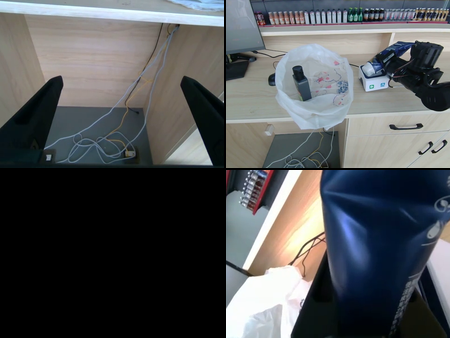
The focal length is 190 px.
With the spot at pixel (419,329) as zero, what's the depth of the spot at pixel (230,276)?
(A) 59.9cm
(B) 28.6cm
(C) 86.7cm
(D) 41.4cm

(A)

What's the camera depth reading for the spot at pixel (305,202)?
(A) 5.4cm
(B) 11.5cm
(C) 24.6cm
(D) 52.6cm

(D)

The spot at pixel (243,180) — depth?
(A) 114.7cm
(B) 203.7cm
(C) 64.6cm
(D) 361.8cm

(B)

